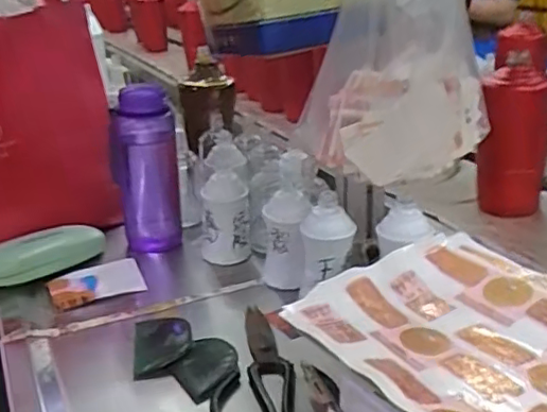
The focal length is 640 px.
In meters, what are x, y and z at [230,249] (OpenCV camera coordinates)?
(-0.050, 0.050, 0.747)

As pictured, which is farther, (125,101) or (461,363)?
(125,101)

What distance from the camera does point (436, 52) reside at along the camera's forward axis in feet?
1.81

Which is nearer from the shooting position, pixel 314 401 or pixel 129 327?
pixel 314 401

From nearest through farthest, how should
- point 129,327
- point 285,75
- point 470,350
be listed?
1. point 470,350
2. point 129,327
3. point 285,75

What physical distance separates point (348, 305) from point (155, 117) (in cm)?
32.0

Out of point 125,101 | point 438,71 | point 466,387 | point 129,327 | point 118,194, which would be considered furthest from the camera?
point 118,194

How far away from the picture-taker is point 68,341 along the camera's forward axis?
605mm

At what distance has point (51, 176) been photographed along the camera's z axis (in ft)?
2.52

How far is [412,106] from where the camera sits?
22.64 inches

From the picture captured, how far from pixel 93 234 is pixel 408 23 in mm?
434

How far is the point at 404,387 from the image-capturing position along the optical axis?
450mm

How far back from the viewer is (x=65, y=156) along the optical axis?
778 mm

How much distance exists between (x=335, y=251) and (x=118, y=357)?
23.1 cm

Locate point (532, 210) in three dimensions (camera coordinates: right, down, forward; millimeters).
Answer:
(321, 6, 791)

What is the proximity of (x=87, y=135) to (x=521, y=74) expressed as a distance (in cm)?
53.9

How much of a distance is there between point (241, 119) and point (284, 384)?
0.66 m

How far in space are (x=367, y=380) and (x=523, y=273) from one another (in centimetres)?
20.6

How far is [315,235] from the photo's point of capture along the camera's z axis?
25.29 inches

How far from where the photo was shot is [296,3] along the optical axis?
0.54 metres

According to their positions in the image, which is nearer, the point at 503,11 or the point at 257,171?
the point at 257,171

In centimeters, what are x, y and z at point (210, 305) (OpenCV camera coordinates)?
(-6.8, 10.7, 68.5)

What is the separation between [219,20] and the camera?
58.1 cm
